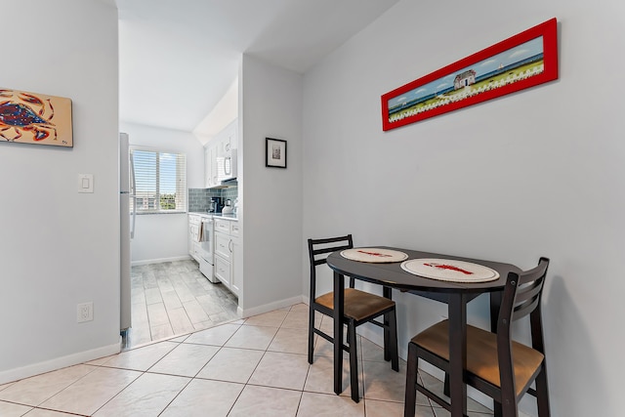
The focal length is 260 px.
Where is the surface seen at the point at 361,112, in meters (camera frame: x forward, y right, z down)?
(2.14, 0.41, -0.79)

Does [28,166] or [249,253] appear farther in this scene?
[249,253]

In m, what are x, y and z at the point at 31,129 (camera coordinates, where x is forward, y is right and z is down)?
(1.62, -1.75, -0.49)

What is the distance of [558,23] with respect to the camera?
112 cm

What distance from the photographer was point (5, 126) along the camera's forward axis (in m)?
1.56

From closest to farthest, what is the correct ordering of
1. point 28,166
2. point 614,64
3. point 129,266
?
point 614,64 < point 28,166 < point 129,266

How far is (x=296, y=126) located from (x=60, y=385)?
268 centimetres

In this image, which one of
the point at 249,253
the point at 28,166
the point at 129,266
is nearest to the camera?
the point at 28,166

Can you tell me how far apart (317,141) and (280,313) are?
177cm

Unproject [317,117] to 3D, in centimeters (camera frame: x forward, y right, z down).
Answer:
(263, 5, -92)

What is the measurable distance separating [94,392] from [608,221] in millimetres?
2643

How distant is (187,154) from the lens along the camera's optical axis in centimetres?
519

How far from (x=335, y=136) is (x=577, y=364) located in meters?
2.08

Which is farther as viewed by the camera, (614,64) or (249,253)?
(249,253)

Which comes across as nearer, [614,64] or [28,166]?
[614,64]

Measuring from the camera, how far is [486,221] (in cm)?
137

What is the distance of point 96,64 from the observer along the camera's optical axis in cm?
182

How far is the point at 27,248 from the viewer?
1.63 meters

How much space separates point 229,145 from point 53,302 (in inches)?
108

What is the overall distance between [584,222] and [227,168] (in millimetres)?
3812

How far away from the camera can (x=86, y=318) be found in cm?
180

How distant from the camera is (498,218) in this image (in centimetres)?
132

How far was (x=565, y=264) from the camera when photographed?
3.65ft
